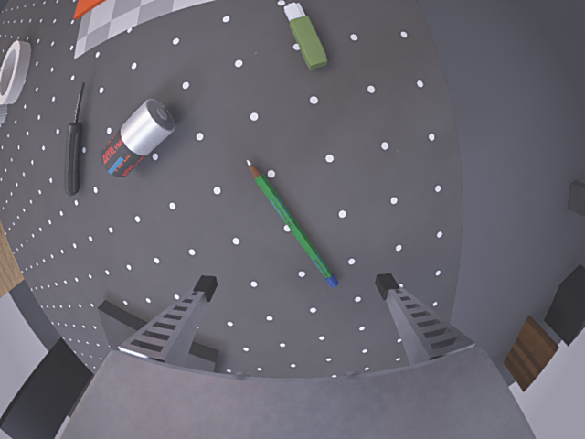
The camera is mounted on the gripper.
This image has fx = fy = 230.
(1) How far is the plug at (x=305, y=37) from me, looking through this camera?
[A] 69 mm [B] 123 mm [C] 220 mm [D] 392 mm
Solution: [B]
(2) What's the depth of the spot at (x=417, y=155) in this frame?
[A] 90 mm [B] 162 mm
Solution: [B]
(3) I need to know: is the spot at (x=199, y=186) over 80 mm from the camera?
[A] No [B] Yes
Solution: [B]
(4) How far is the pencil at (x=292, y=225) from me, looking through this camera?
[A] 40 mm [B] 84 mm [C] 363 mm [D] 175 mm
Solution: [D]
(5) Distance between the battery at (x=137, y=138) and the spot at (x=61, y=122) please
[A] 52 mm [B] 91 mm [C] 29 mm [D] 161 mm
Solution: [D]
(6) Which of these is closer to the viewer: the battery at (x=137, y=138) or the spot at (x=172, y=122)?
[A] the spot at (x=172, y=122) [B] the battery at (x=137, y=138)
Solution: [B]
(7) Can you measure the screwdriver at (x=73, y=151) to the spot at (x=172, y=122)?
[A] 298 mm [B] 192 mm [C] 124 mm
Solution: [C]
